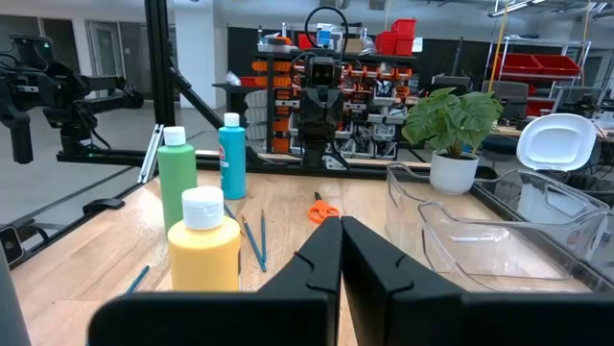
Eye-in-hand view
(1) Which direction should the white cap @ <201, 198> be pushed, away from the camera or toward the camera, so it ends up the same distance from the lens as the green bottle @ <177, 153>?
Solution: Away from the camera
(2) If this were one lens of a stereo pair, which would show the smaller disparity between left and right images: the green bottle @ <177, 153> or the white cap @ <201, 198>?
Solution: The green bottle
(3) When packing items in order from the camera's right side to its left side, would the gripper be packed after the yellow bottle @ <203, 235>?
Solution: No
